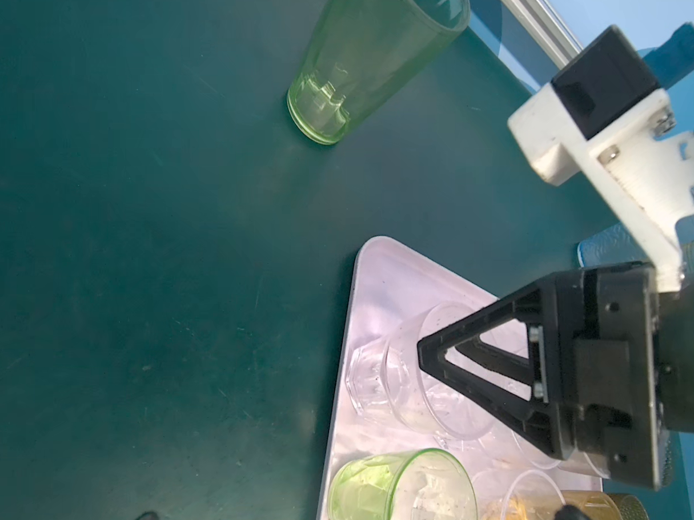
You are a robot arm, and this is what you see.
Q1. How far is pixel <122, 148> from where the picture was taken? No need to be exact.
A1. 0.25m.

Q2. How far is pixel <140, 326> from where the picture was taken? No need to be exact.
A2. 0.23m.

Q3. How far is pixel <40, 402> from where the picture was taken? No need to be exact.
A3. 0.19m.

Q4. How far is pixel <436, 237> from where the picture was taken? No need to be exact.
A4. 0.40m.

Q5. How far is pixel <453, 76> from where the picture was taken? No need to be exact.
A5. 0.50m.

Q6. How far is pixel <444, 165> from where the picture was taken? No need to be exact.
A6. 0.44m.

